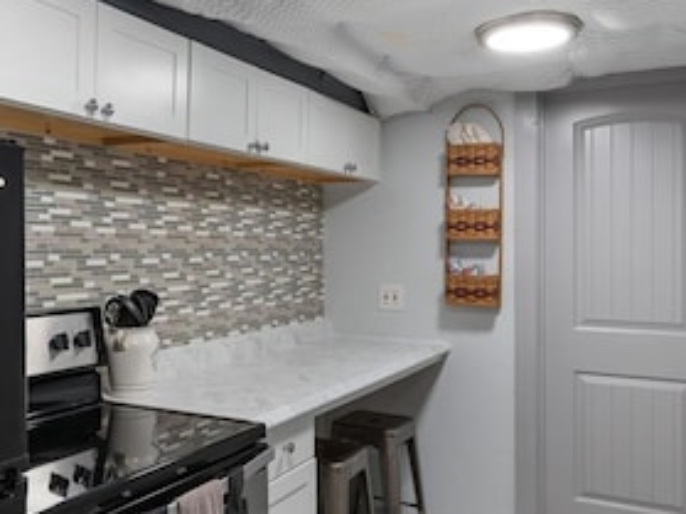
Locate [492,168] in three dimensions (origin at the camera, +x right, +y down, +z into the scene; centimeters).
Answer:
(62, -36, 314)

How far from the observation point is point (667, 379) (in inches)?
118

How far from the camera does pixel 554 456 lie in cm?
316

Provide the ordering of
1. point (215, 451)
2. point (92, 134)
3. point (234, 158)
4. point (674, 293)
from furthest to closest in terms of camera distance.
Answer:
point (674, 293)
point (234, 158)
point (92, 134)
point (215, 451)

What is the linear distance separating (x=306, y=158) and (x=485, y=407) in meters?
1.39

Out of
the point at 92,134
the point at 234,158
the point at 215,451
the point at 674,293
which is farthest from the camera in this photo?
the point at 674,293

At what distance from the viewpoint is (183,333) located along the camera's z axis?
2.43 meters

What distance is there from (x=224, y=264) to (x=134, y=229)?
521 millimetres

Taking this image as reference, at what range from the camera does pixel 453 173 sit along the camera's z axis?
320cm

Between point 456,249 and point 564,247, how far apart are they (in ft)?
1.46

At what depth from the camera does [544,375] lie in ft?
10.5

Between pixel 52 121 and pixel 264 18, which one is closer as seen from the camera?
pixel 52 121

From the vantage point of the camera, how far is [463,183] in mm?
3240

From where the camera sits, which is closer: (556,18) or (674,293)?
(556,18)

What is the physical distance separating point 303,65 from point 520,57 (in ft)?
2.50

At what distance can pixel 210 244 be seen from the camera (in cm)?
261

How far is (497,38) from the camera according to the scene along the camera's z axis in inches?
92.7

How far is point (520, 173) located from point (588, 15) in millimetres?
965

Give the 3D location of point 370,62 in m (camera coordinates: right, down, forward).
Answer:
(0.08, -0.69, 2.64)

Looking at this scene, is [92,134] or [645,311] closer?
[92,134]

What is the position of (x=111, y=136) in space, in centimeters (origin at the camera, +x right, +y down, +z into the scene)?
(-67, -34, 199)

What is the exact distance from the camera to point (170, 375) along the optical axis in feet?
7.60

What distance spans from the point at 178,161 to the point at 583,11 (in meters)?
1.35
